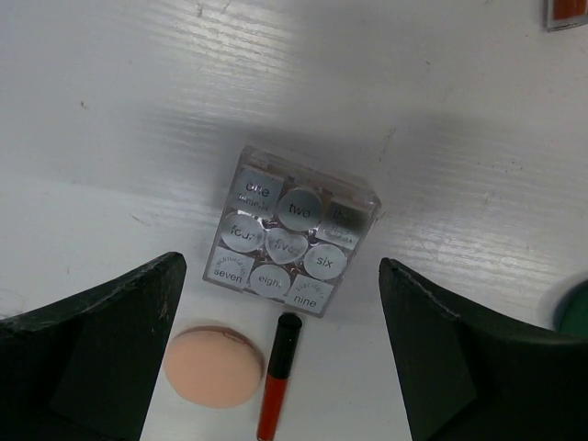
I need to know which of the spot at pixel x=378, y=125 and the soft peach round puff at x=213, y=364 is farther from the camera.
soft peach round puff at x=213, y=364
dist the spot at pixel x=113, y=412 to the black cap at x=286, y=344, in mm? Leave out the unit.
113
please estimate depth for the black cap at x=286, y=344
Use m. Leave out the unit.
0.198
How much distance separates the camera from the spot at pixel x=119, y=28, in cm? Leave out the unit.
14.1
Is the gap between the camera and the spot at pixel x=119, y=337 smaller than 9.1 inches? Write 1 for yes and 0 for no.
1
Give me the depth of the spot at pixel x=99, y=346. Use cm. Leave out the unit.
8.8
